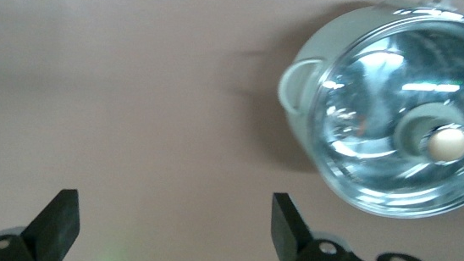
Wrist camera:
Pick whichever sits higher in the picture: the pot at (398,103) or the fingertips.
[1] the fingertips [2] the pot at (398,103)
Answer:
[2]
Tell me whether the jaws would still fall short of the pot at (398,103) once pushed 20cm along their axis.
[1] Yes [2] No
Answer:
[1]
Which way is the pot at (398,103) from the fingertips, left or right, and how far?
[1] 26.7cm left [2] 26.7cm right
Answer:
[2]
